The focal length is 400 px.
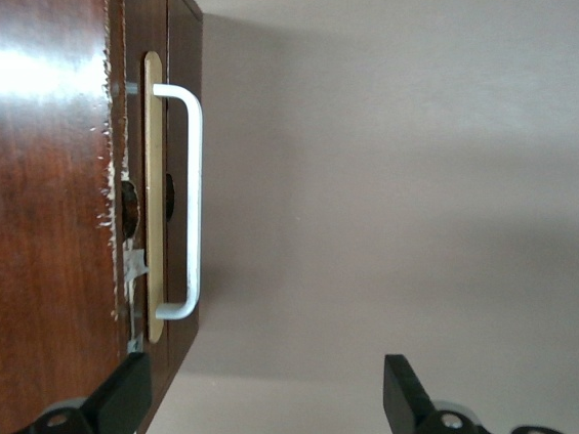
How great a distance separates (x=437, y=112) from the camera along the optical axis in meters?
0.415

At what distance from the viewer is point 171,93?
0.272m

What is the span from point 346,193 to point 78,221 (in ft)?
0.912

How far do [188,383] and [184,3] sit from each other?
41.0 cm

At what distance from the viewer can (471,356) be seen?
463 mm

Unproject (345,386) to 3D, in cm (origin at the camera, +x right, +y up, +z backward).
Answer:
(6.8, -20.5, -47.3)

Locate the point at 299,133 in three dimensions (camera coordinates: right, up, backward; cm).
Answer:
(1.1, 8.8, -42.3)

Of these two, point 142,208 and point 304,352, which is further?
point 304,352

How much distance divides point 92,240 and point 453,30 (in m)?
0.385

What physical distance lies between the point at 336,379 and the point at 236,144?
0.980 ft

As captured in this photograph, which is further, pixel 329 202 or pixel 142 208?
pixel 329 202

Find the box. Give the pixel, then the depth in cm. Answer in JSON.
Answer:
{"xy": [32, 180], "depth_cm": 22.1}

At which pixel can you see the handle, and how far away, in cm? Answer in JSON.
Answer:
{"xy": [192, 201], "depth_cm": 28.2}

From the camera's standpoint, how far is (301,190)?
434 millimetres

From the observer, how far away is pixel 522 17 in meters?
0.397

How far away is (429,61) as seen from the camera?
1.335 feet

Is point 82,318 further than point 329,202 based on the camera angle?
No

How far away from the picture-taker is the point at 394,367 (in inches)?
5.39

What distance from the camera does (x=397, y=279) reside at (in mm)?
449
